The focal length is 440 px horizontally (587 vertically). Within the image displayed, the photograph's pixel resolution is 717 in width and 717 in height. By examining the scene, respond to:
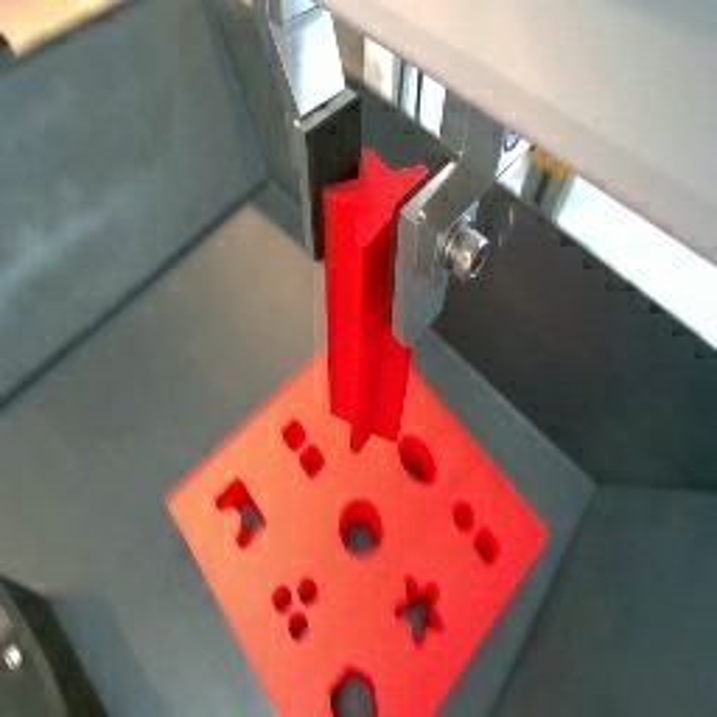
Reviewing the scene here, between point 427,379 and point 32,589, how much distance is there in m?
0.391

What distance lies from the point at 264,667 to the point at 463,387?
0.286m

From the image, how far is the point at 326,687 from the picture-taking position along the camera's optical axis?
314 millimetres

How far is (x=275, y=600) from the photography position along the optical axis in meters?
0.346

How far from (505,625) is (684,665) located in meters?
0.127

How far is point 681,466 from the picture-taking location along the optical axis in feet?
1.181

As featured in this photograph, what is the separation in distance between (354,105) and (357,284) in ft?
0.134

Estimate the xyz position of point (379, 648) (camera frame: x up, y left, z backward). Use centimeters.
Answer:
(-16.3, -2.2, -32.6)

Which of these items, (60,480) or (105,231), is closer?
(60,480)

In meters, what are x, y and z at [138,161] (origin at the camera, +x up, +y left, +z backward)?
(0.174, 0.249, -0.509)

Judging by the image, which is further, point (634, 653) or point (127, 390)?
point (127, 390)

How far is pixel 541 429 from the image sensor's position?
0.455 metres

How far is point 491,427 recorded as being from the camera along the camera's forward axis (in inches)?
18.10

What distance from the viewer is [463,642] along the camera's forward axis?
1.080ft

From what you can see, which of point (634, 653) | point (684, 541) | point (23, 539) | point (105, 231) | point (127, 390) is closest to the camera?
point (634, 653)

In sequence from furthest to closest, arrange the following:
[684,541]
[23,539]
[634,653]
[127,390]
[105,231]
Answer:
[105,231] > [127,390] > [23,539] > [684,541] > [634,653]

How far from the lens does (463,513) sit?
38.0cm

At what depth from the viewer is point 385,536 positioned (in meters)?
0.361

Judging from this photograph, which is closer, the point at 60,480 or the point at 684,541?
the point at 684,541

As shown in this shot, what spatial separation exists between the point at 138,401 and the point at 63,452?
0.078 m

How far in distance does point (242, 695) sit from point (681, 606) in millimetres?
339

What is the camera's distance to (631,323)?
32.7cm

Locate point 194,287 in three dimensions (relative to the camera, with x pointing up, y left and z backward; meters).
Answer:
(0.064, 0.187, -0.524)
